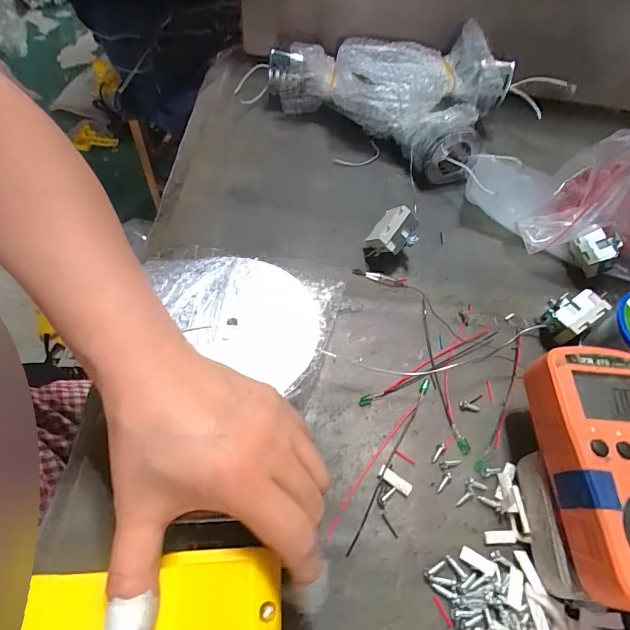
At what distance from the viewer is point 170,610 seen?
166 mm

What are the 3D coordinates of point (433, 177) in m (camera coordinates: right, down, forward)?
(0.122, -0.142, 0.405)

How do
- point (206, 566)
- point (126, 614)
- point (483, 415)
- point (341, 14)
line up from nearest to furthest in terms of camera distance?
point (126, 614), point (206, 566), point (483, 415), point (341, 14)

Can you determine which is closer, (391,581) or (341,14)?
(391,581)

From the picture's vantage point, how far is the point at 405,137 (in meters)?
0.399

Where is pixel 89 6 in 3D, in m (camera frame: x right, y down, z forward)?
(-0.456, -0.622, 0.790)

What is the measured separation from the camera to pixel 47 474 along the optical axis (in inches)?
12.44

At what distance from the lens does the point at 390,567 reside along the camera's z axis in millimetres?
222

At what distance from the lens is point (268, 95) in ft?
1.434

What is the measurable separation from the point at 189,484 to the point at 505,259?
12.74 inches

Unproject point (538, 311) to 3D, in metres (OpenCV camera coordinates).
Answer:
(0.187, -0.003, 0.327)

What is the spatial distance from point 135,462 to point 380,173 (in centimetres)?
34.8

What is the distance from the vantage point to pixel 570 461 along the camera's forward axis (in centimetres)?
20.7

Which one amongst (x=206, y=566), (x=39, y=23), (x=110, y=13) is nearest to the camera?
(x=206, y=566)

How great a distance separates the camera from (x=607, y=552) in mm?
181

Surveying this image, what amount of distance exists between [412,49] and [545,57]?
18.3cm

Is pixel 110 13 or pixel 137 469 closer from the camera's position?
pixel 137 469

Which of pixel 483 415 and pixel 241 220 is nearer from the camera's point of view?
pixel 483 415

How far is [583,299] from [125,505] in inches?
12.84

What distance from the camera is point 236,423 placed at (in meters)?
0.181

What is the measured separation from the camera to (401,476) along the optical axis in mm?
248

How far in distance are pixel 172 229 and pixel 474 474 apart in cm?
31.7

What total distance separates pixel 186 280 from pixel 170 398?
0.395 ft
